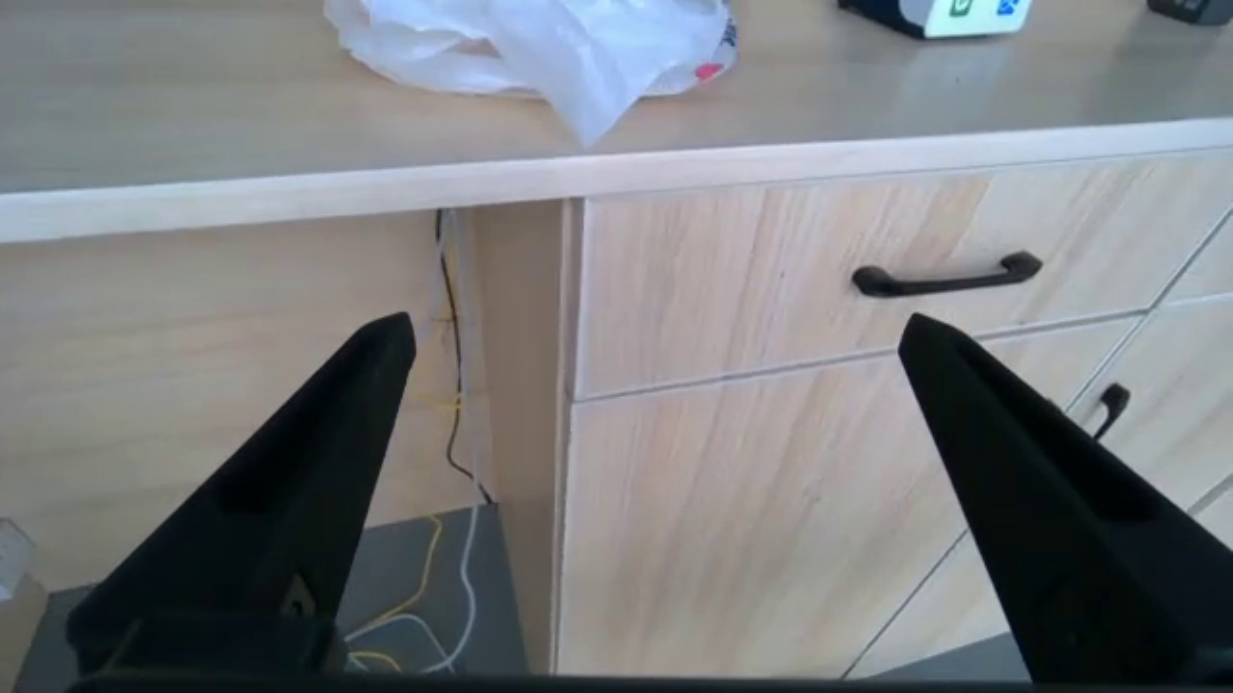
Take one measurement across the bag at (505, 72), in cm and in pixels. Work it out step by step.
Real size: about 16.4 cm
Endpoints: (378, 72), (721, 72)
Apparent size = 721 - 378 = 343 px
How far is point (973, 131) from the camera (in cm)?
31.5
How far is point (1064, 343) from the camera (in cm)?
47.7
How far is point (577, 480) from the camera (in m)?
0.410
